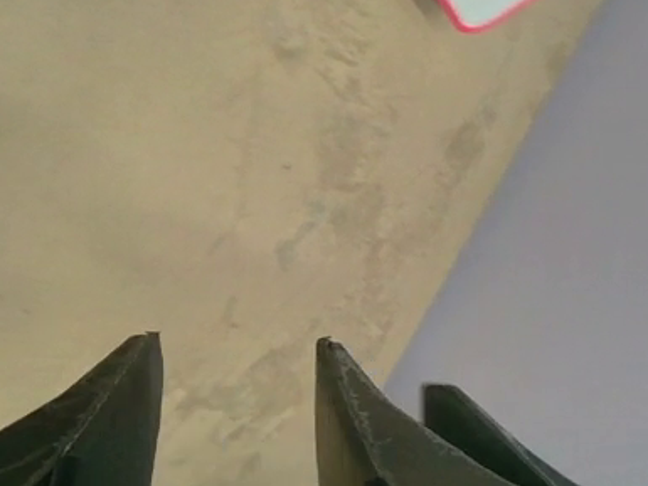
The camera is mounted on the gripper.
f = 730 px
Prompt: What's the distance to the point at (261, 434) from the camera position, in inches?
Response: It's roughly 24.8 in from the lens.

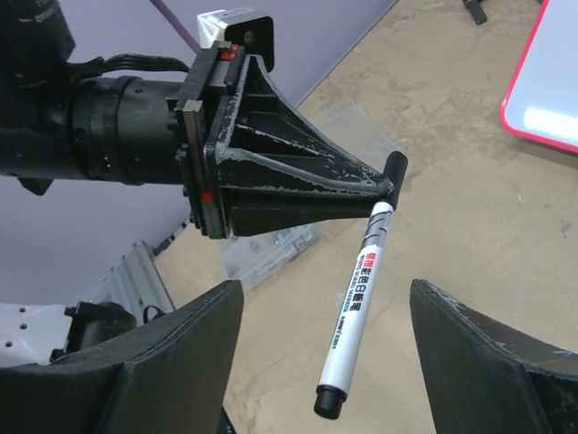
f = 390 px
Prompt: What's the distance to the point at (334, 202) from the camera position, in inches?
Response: It's roughly 7.7 in from the lens.

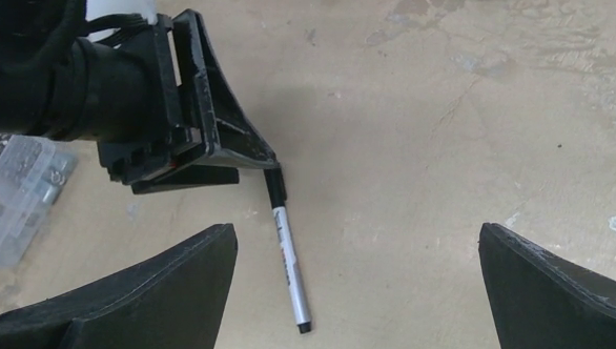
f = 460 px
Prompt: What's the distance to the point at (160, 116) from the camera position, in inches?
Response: It's roughly 10.9 in from the lens.

